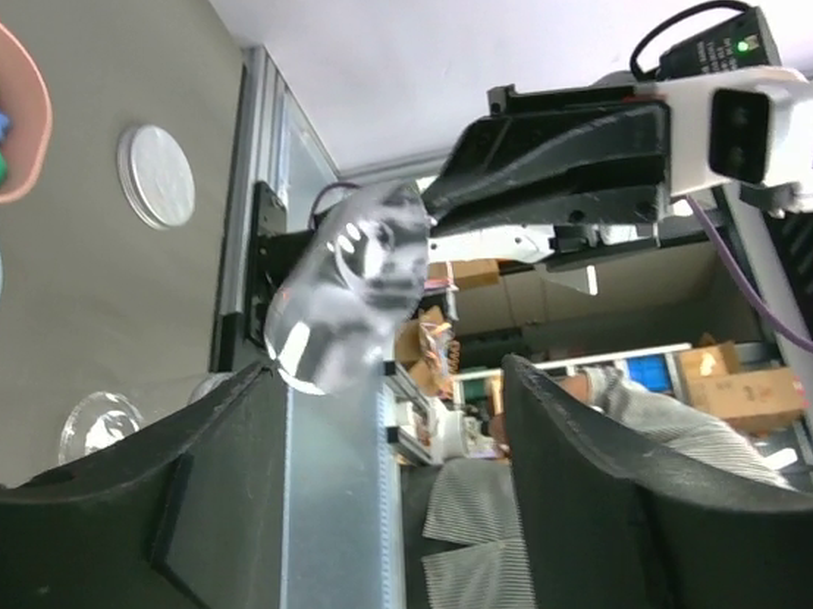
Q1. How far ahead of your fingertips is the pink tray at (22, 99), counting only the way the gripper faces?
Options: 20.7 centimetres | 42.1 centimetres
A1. 20.7 centimetres

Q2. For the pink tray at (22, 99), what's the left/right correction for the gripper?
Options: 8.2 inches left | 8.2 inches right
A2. 8.2 inches left

